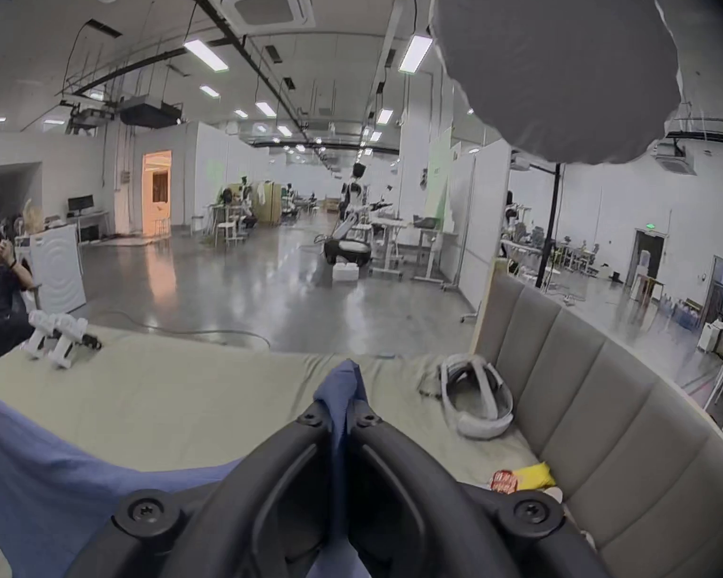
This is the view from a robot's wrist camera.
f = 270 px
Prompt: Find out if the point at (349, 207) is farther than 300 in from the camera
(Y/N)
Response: N

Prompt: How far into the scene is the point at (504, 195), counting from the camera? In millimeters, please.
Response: Its depth is about 2141 mm.

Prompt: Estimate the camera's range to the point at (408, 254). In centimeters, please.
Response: The point at (408, 254) sits about 503 cm away.

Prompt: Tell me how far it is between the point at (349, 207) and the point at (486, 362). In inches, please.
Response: I'd say 135 in.

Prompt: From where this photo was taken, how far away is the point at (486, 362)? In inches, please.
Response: The camera is 32 in from the point at (486, 362).

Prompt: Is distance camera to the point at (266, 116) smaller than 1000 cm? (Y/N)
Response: Y

